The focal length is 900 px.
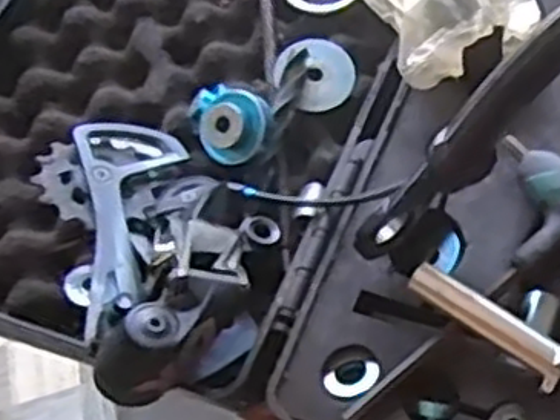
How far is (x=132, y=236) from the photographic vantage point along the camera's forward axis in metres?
0.457

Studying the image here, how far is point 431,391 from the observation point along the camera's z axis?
1.297 ft

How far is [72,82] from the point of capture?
54.4 centimetres

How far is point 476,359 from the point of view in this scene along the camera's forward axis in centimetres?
39.3

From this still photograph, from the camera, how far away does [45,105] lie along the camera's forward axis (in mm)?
537

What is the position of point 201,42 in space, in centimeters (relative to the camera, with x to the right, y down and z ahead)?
(-4.0, -9.5, 53.6)

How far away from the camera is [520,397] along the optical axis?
1.242ft

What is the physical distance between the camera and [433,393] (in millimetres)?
395

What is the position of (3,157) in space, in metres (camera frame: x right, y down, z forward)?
(-0.137, -0.028, 0.526)

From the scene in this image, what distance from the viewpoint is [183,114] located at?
1.667ft

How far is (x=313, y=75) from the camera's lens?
490 millimetres

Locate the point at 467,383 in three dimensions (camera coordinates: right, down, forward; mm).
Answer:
(82, 77, 390)
